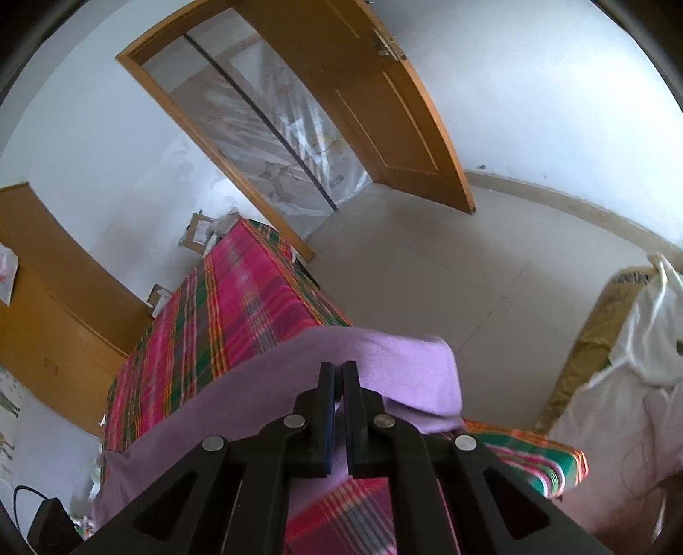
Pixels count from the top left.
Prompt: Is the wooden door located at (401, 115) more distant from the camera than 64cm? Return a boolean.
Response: true

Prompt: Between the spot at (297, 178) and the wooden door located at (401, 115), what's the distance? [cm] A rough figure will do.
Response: 98cm

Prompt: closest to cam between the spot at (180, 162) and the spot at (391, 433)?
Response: the spot at (391, 433)

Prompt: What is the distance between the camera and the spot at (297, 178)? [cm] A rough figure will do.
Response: 177cm

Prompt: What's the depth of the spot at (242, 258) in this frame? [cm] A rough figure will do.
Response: 46cm

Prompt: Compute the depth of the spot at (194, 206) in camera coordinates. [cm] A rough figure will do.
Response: 130cm

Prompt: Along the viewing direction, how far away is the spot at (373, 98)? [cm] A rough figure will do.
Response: 104cm

